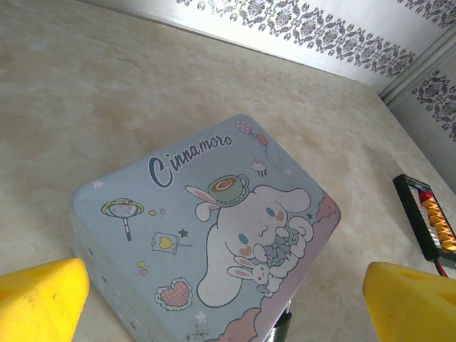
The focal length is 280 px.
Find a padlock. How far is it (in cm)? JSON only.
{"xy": [281, 330], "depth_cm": 20.9}
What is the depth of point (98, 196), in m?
0.155
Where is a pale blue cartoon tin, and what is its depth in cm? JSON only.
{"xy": [207, 236], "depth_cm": 17.1}
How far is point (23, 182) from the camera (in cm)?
21.5
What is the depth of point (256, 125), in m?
0.257
